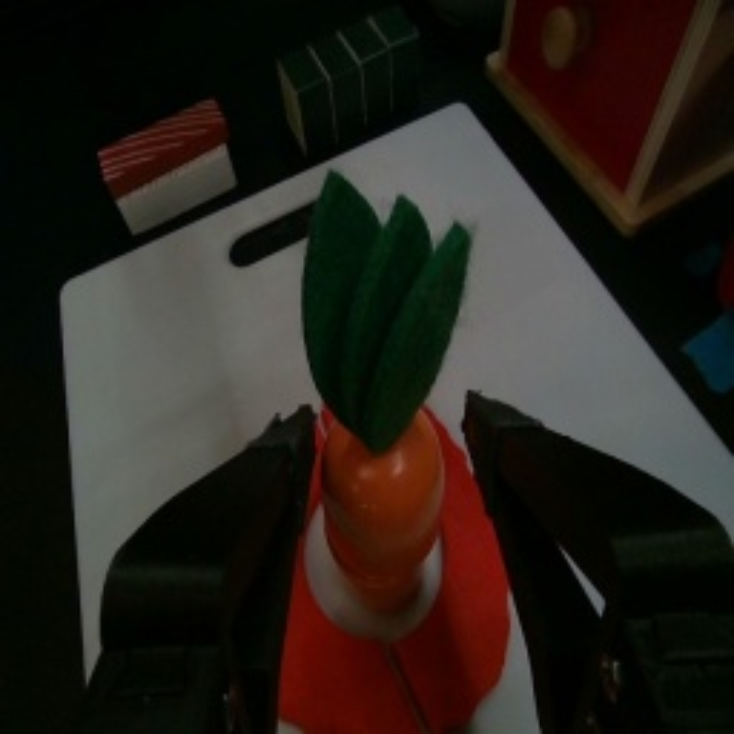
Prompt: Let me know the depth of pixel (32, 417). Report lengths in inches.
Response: 9.9 inches

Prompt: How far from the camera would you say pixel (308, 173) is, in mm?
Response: 320 millimeters

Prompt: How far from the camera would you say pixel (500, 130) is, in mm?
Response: 328 millimeters

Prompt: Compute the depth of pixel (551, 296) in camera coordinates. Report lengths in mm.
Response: 257 millimeters

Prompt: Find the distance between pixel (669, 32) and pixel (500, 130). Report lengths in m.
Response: 0.125 meters

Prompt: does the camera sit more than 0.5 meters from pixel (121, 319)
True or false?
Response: false

